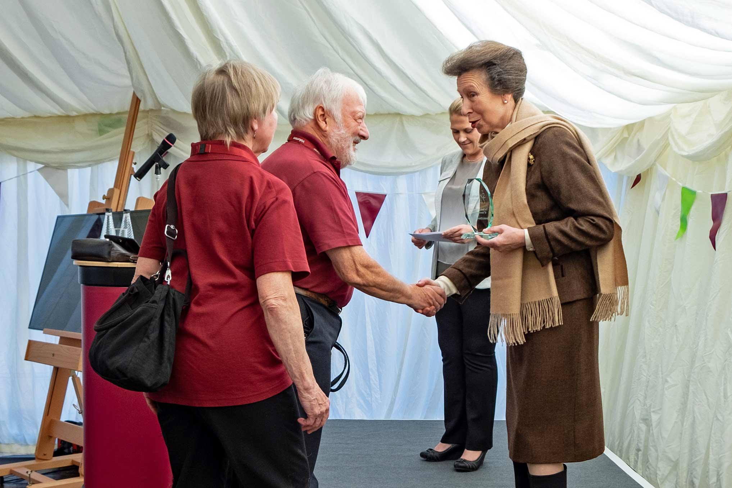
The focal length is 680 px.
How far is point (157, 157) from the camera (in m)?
3.21
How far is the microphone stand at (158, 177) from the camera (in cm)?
322.5
